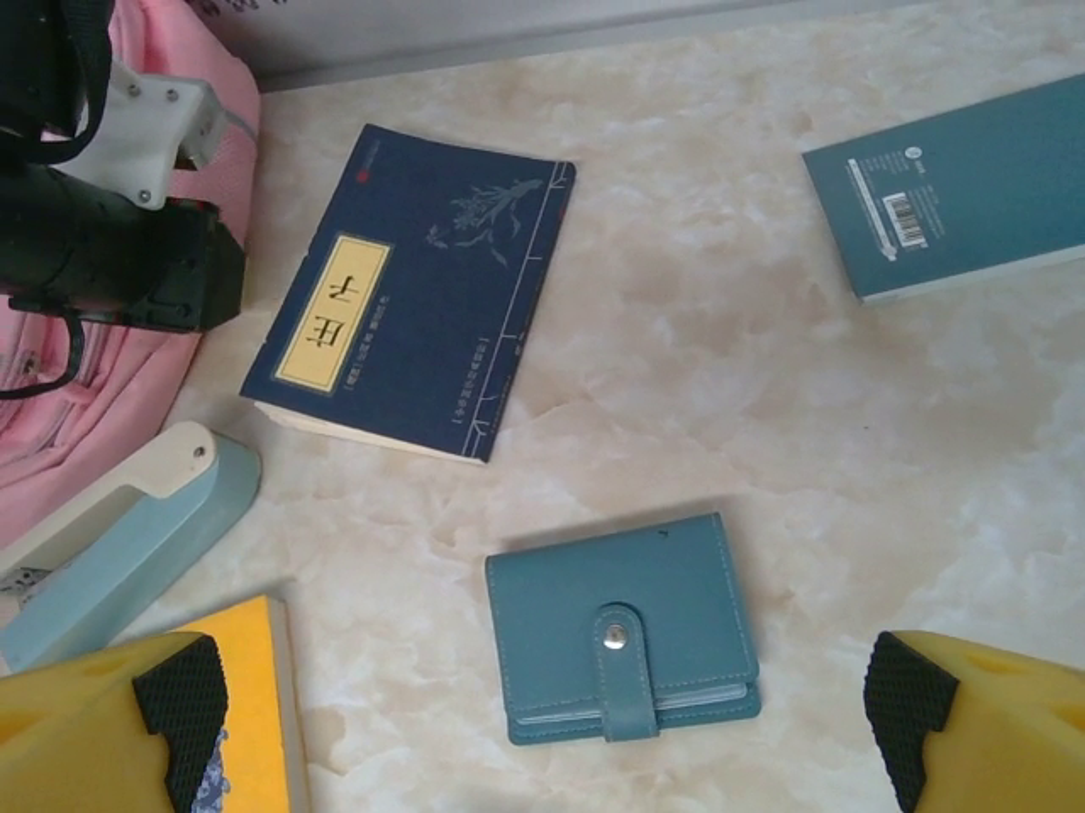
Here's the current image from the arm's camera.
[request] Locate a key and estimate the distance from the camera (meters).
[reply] I can't spot any key.
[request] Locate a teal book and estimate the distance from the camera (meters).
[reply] (958,187), 0.31 m
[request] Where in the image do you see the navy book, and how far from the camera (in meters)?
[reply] (417,314), 0.36 m
